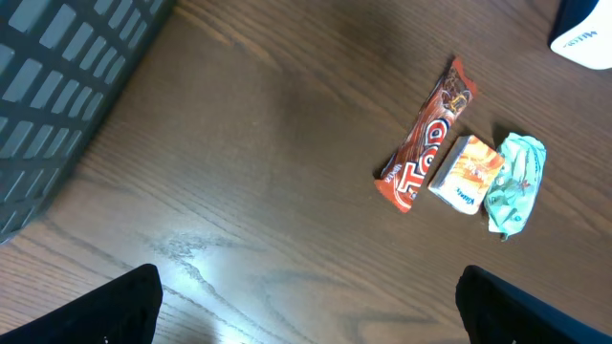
how far away is the spot at <134, 15> from the spot at <104, 278>
[A] 9.8 in
[B] 5.7 in
[A]

Any idea how far the spot at <294, 90> is from the spot at <430, 193>?
[A] 2.8 in
[B] 4.7 in
[C] 7.7 in
[D] 12.7 in
[C]

Distance from the spot at <341, 204> to the spot at <121, 51>?
[A] 9.9 in
[B] 17.4 in
[C] 30.7 in
[D] 5.6 in
[A]

The spot at <430, 193> or the spot at <134, 15>: which one is farther away from the camera?
[A] the spot at <430, 193>
[B] the spot at <134, 15>
[A]

Give the depth of the spot at <294, 90> relative to the camera.
[A] 3.5 in
[B] 6.8 in
[C] 13.3 in
[D] 1.8 in
[C]

Which is nearest the camera out of the spot at <121, 51> and the spot at <341, 204>?
[A] the spot at <121, 51>
[B] the spot at <341, 204>
[A]

How far does the camera sit from the spot at <414, 245>?
[A] 8.8 in
[B] 14.1 in
[B]

